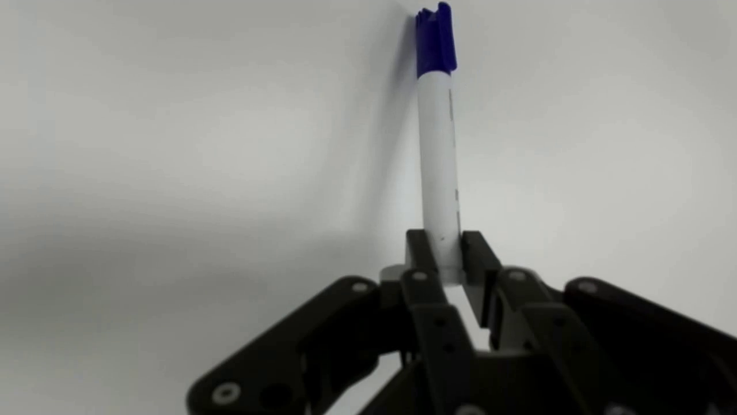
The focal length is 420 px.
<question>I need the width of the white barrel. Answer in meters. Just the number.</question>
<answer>0.014</answer>
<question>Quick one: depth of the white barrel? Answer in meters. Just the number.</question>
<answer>0.175</answer>
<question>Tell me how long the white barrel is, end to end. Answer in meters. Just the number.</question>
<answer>0.090</answer>
